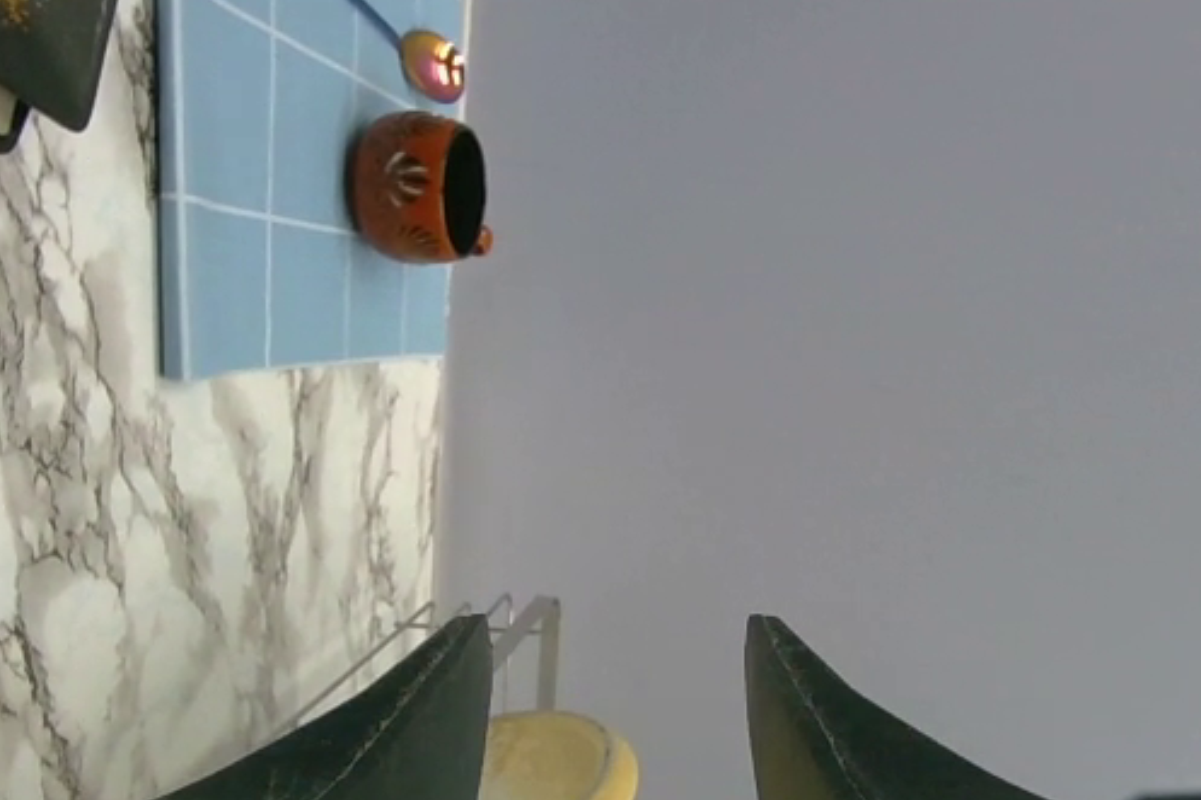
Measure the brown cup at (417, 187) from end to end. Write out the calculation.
True size ≈ 7.8 cm
Endpoints: (412, 111), (422, 261)
Size in the image = √((422 − 412)² + (261 − 111)²) = 150 px
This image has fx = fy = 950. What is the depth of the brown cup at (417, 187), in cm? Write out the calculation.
Depth = focal length × true size ÷ size in the image = 950 × 7.8 ÷ 150 = 49.4 cm
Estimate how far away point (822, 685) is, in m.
0.111
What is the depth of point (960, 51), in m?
0.611
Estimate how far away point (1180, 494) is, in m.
0.632
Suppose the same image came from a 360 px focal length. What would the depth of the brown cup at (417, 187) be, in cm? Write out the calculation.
Depth = focal length × true size ÷ size in the image = 360 × 7.8 ÷ 150 = 18.7 cm
